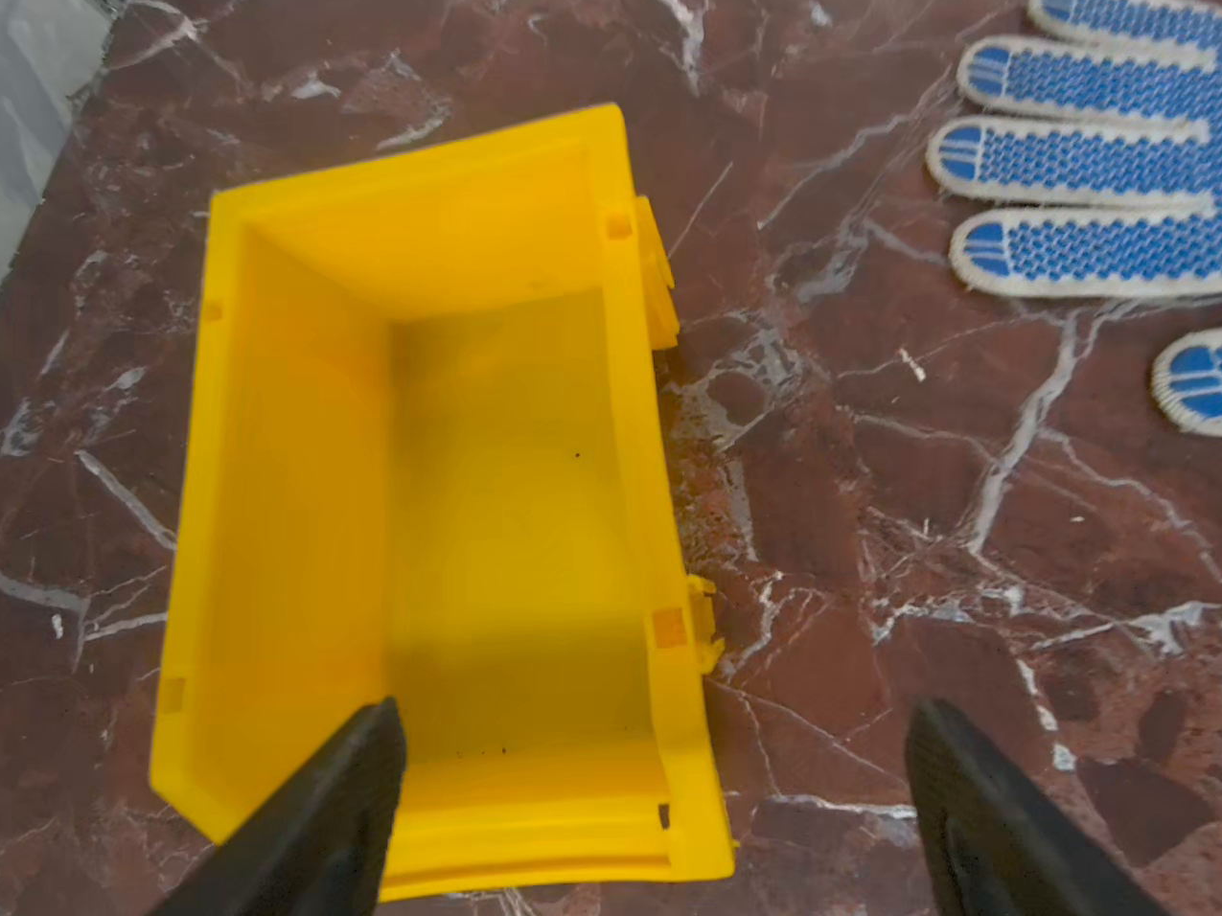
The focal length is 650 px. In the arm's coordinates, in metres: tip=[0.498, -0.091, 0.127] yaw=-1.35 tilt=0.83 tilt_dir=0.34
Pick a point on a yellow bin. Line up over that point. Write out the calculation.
Yellow bin: pixel (292, 502)
Where the gripper would land: (678, 709)
Error right in the picture ≈ -0.114 m
Error up in the picture ≈ 0.047 m
Picture right, in the arm's axes = (cos(yaw), sin(yaw)) = (cos(-1.35), sin(-1.35)) = (0.219, -0.976)
Picture up, in the arm's axes = (-sin(yaw), cos(yaw)) = (0.976, 0.219)
Move = error right · picture right + error up · picture up = -0.114 · (0.219, -0.976) + 0.047 · (0.976, 0.219) = (0.021, 0.122) m
Goal = tip + move = (0.498, -0.091) + (0.021, 0.122) = (0.519, 0.031) m
Distance to move = √(0.021² + 0.122²) = 0.124 m
Already lined up (within 0.02 m)? 0.124 ≥ 0.02, so no
